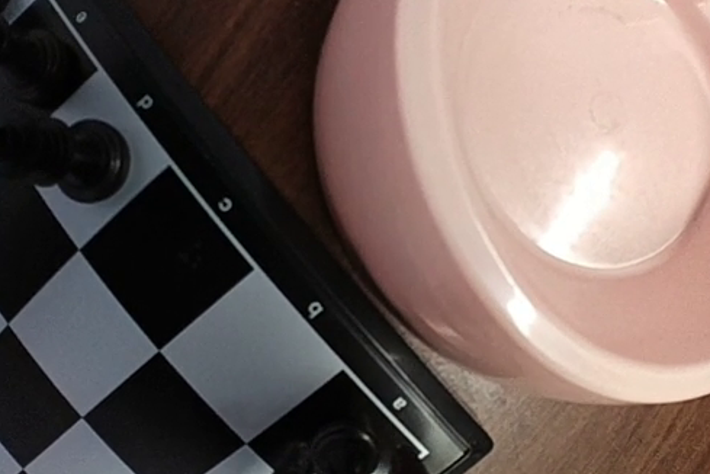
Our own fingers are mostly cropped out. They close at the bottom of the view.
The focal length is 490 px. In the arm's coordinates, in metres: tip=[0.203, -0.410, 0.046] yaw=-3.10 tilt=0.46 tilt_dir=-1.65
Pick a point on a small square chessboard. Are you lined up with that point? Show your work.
Small square chessboard: at (96, 372)
Going straight down, the gripper lands at: (351, 455)
Gap right in the picture: about -0.064 m
Gap up in the picture: about 0.013 m
Picture right, in the arm's axes = (cos(yaw), sin(yaw)) = (cos(-3.10), sin(-3.10)) = (-0.999, -0.042)
Picture up, in the arm's axes = (-sin(yaw), cos(yaw)) = (0.042, -0.999)
Move = gap right * picture right + gap up * picture up = -0.064 * (-0.999, -0.042) + 0.013 * (0.042, -0.999) = (0.064, -0.010) m
New position = tip + move = (0.203, -0.410) + (0.064, -0.010) = (0.267, -0.420) m
Distance to move = sqrt(0.064^2 + (-0.010)^2) = 0.065 m
Lined up (within 0.02 m)? 0.065 >= 0.02, so no
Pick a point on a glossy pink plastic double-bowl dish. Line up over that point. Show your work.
Glossy pink plastic double-bowl dish: at (558, 99)
Going straight down, the gripper lands at: (351, 455)
Gap right in the picture: about 0.058 m
Gap up in the picture: about 0.085 m
Picture right, in the arm's axes = (cos(yaw), sin(yaw)) = (cos(-3.10), sin(-3.10)) = (-0.999, -0.042)
Picture up, in the arm's axes = (-sin(yaw), cos(yaw)) = (0.042, -0.999)
Move = gap right * picture right + gap up * picture up = 0.058 * (-0.999, -0.042) + 0.085 * (0.042, -0.999) = (-0.054, -0.087) m
New position = tip + move = (0.203, -0.410) + (-0.054, -0.087) = (0.149, -0.497) m
Distance to move = sqrt((-0.054)^2 + (-0.087)^2) = 0.102 m
Lined up before the move (within 0.02 m)? 0.102 >= 0.02, so no
